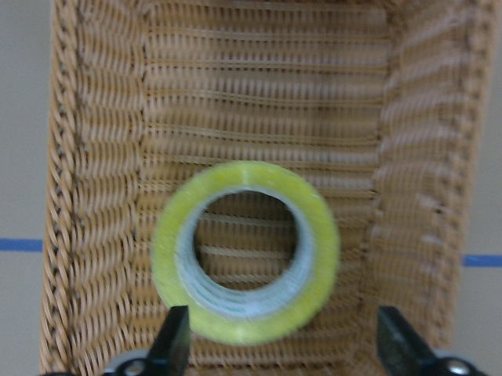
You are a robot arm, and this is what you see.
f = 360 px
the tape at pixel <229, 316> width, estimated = 12 cm
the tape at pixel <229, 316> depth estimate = 23 cm
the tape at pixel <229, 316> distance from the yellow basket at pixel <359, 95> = 19 cm
